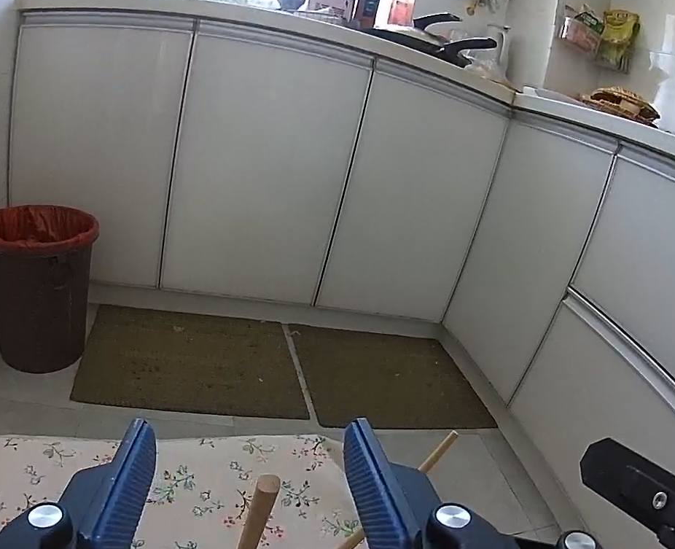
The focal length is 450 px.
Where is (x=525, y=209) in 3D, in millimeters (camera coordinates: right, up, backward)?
(472, 167, -1042)

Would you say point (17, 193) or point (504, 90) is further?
point (504, 90)

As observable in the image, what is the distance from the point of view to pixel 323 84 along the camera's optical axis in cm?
95.9

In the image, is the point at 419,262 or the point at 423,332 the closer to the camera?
the point at 419,262

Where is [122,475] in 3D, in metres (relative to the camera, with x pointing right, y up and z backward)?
(-0.046, -0.044, -0.083)

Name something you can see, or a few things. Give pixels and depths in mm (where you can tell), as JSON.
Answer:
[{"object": "thicker wooden stick", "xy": [248, 544]}, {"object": "red liner", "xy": [37, 227], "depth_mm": 825}]

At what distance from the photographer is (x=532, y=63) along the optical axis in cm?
138.3

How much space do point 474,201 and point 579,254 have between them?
1.252 ft

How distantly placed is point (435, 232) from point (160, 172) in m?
0.715

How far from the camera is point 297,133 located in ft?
3.255

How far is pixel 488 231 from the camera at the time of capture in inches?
46.43

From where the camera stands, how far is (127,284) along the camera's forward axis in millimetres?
1041

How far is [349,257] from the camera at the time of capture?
1169mm

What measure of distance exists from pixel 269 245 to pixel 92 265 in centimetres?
44.6

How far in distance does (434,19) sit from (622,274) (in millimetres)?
876

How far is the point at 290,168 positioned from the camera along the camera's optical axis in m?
1.024

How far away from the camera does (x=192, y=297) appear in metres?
1.116

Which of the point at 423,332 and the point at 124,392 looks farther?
the point at 423,332
